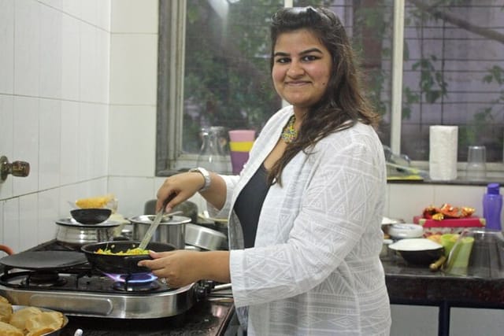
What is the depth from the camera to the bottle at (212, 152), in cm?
303.9
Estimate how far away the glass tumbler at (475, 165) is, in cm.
293.2
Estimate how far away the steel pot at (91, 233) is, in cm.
221.5
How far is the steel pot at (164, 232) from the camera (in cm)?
222.7
